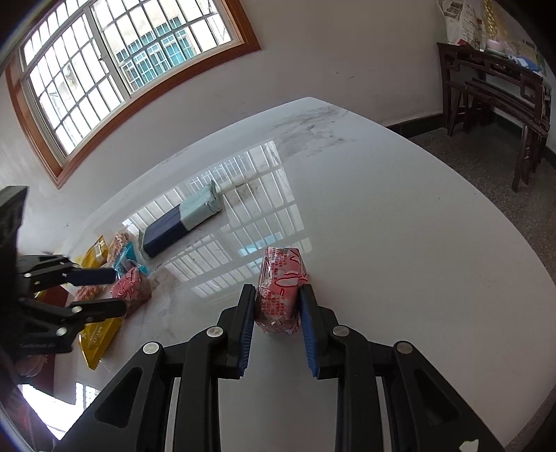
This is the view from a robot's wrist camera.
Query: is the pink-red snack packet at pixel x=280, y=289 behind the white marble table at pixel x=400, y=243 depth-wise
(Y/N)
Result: N
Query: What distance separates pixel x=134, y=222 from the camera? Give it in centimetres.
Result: 32.0 centimetres
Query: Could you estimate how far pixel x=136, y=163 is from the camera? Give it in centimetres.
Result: 98.2 centimetres
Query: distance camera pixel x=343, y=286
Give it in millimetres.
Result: 131 millimetres
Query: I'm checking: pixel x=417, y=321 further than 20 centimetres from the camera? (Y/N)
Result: N
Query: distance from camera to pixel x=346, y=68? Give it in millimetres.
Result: 919 millimetres
